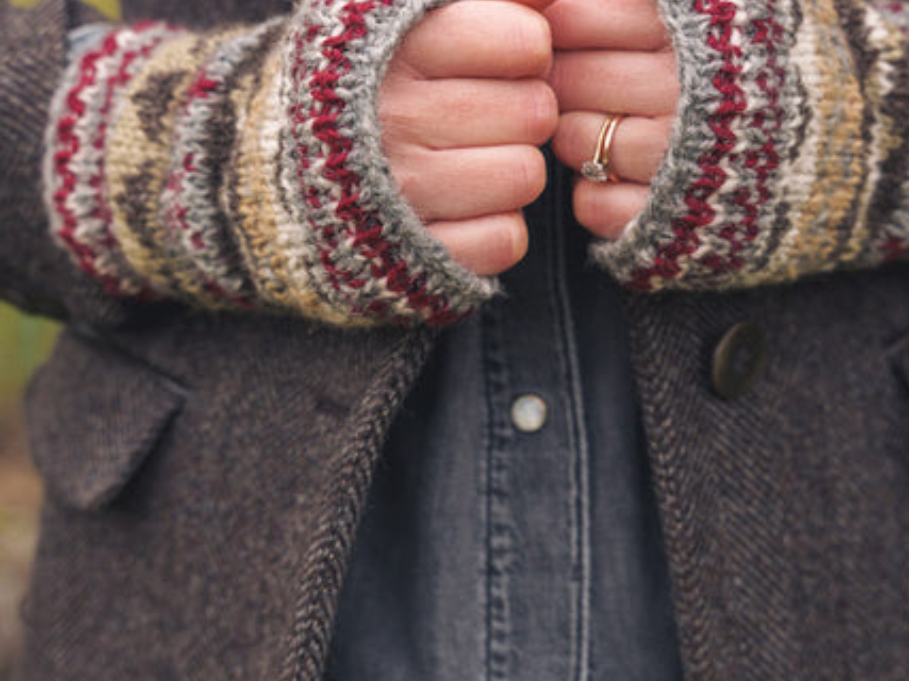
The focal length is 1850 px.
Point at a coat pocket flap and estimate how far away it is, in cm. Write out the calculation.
Position in the image: (94, 420)
Edges: (69, 507), (118, 350)
Apparent size = √((118 - 69)² + (507 - 350)²) = 164 px
Physical size ≈ 5.6 cm
Distance from the camera = focal length × physical size / apparent size = 1850 × 5.6 / 164 = 63.2 cm
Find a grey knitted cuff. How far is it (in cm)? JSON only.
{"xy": [837, 122], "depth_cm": 55.3}
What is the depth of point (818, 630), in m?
0.603
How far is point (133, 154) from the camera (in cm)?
56.5
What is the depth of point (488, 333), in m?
0.595
